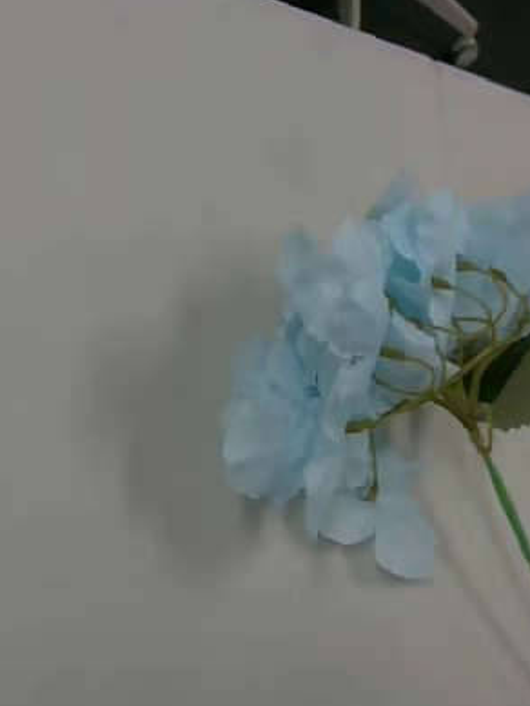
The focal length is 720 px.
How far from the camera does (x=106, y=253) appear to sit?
293mm

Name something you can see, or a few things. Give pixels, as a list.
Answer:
- blue flower (372, 372)

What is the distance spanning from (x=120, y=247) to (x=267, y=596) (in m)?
0.151

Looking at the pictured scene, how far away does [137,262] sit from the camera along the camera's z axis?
0.297 meters

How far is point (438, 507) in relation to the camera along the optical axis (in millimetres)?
302

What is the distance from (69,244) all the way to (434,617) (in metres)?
0.210

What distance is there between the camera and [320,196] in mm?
349

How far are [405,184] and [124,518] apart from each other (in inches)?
6.04

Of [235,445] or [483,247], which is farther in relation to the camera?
[483,247]

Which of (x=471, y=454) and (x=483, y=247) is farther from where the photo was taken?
(x=471, y=454)

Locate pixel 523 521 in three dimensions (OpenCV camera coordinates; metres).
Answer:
(0.118, 0.077, 0.316)

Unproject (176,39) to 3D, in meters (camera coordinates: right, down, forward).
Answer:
(-0.041, -0.148, 0.355)

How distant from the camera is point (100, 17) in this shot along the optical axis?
34.2 centimetres

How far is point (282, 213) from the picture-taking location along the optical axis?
33.6cm

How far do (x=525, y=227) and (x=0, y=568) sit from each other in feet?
0.727

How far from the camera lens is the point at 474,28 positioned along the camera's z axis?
1.597m

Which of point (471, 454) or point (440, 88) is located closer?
point (471, 454)

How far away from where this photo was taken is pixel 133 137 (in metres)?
0.322
